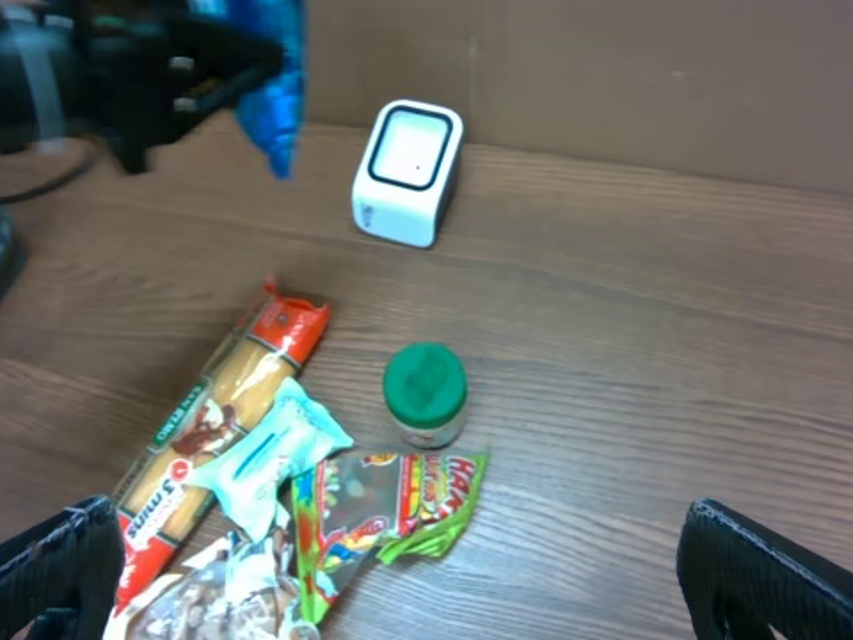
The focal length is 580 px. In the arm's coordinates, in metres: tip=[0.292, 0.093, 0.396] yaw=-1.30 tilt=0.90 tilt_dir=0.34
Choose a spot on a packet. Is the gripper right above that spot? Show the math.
Packet: at (388, 504)
Going straight down, the gripper lands at: (442, 595)
Offset right in the image: about -0.037 m
Offset up in the image: about 0.060 m
Image right, in the arm's axes = (cos(yaw), sin(yaw)) = (cos(-1.30), sin(-1.30)) = (0.267, -0.964)
Image up, in the arm's axes = (-sin(yaw), cos(yaw)) = (0.964, 0.267)
Move = offset right * image right + offset up * image up = -0.037 * (0.267, -0.964) + 0.060 * (0.964, 0.267) = (0.048, 0.052) m
Goal = tip + move = (0.292, 0.093) + (0.048, 0.052) = (0.340, 0.145) m
Distance to move = sqrt(0.048^2 + 0.052^2) = 0.071 m
Lined up (within 0.02 m)? 0.071 >= 0.02, so no
